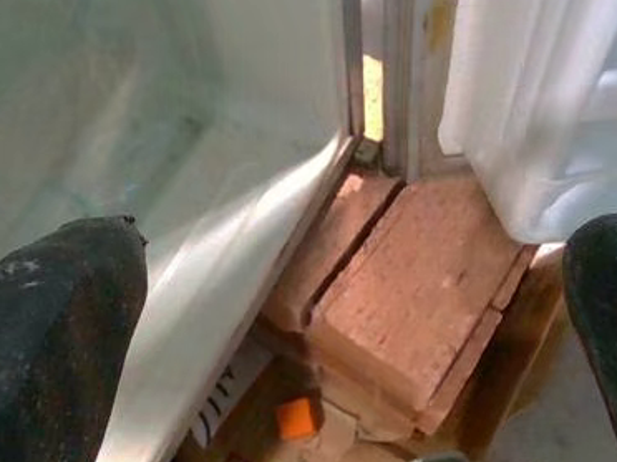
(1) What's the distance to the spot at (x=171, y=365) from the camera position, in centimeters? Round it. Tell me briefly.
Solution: The spot at (x=171, y=365) sits 38 cm from the camera.
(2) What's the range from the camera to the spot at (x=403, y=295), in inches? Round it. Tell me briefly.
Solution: Looking through the camera, the spot at (x=403, y=295) is about 17 in away.
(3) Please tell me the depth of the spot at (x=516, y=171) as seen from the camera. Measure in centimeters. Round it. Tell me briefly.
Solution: In this image, the depth of the spot at (x=516, y=171) is roughly 32 cm.
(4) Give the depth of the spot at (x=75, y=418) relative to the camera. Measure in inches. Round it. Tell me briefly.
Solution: The distance from the camera to the spot at (x=75, y=418) is 3 in.
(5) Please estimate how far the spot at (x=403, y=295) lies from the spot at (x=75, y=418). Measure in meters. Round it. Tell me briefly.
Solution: Taking depth into account, the spot at (x=403, y=295) and the spot at (x=75, y=418) are 0.37 m apart.
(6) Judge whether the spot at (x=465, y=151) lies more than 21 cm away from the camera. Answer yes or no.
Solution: Yes
